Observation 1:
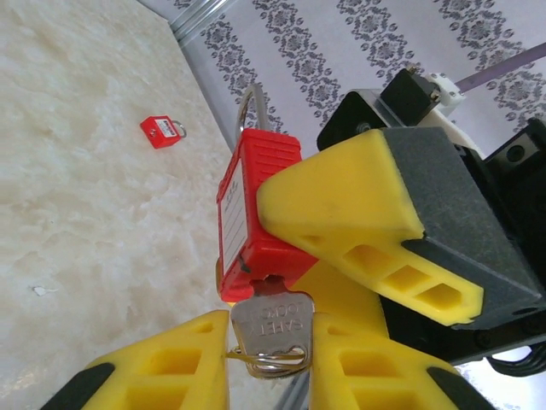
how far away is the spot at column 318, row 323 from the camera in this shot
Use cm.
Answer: 8.4 cm
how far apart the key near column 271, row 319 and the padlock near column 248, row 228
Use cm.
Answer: 2.4 cm
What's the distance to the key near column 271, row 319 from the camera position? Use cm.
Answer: 8.8 cm
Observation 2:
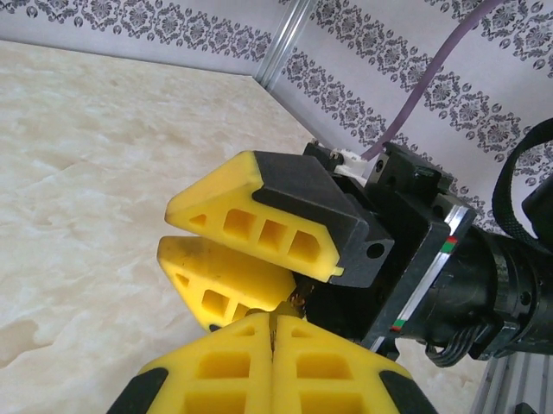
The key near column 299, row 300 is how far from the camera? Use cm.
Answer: 13.3 cm
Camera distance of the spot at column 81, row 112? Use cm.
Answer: 42.3 cm
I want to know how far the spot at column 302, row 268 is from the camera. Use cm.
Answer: 11.3 cm
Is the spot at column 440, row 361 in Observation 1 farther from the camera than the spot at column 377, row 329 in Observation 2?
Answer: No
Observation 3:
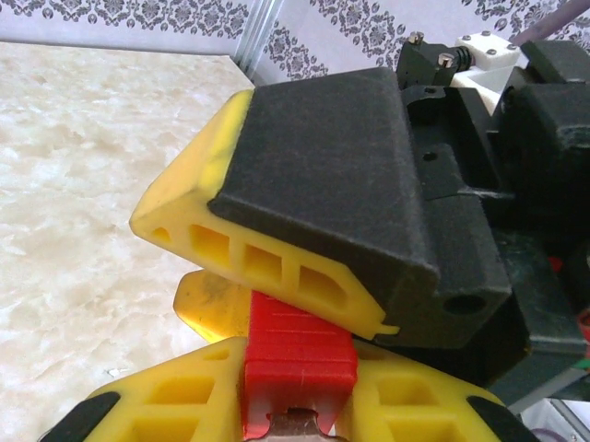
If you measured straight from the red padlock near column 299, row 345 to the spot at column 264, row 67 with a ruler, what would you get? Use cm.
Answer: 78.9 cm
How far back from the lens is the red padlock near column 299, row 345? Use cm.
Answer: 6.7 cm
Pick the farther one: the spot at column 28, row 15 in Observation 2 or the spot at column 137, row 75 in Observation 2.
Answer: The spot at column 137, row 75 in Observation 2
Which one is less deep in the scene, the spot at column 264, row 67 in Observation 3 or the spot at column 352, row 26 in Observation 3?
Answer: The spot at column 352, row 26 in Observation 3
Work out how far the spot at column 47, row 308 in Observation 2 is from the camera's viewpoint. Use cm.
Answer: 24.7 cm
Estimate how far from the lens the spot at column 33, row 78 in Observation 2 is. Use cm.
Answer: 42.6 cm
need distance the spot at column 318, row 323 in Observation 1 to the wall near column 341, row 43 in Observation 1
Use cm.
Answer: 65.8 cm
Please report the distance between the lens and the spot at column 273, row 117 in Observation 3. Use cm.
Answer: 7.4 cm
